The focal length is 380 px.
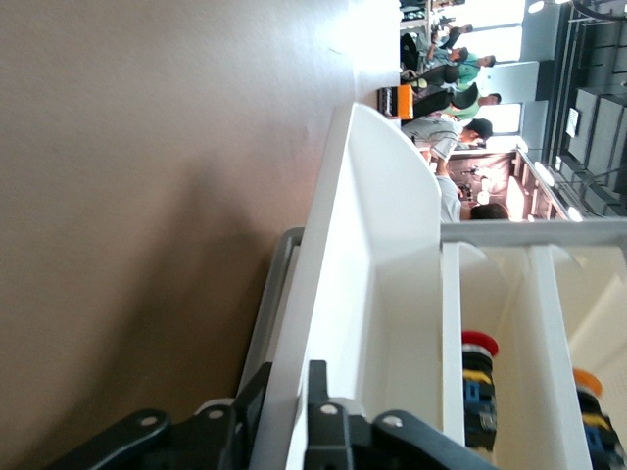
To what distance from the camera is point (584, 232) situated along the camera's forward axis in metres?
0.288

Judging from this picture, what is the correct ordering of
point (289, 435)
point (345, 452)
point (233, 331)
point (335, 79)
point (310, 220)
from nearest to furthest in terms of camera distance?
point (345, 452) < point (289, 435) < point (310, 220) < point (233, 331) < point (335, 79)

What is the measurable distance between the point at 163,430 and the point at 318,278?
0.082 m

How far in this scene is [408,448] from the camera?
0.322ft

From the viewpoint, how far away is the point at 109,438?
0.104 meters

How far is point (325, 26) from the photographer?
49.6 cm

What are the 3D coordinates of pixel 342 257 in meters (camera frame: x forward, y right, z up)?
(0.257, 0.017, -0.012)

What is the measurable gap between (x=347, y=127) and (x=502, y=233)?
16.6cm

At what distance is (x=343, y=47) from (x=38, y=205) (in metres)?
0.551

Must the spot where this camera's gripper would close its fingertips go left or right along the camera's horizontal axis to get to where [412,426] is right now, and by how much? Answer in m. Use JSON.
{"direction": "right", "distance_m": 0.038}

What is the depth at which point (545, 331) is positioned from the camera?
0.838ft

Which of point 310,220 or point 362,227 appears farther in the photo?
point 362,227

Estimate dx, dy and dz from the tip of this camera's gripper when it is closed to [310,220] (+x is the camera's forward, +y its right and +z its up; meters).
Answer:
(0.021, 0.007, 0.071)

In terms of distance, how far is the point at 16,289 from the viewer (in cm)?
13.2

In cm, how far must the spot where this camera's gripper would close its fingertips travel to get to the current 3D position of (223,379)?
12.2

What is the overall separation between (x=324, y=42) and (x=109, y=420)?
18.81 inches

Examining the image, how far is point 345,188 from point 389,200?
42 millimetres

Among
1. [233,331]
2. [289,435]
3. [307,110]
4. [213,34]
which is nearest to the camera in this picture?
[289,435]

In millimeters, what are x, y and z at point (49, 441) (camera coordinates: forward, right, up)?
(145, -103, -78)

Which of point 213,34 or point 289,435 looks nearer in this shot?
point 289,435

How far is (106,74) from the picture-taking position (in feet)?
0.547

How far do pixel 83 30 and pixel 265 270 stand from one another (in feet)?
0.696

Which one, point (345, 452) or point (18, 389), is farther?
point (18, 389)

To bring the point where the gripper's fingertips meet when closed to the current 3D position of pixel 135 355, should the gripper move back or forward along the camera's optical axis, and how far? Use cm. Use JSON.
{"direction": "forward", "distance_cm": 2.2}

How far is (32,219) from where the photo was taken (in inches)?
5.41

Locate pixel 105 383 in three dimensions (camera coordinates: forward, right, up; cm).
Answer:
(16.9, -9.5, -6.5)

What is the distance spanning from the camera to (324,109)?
49.5 cm
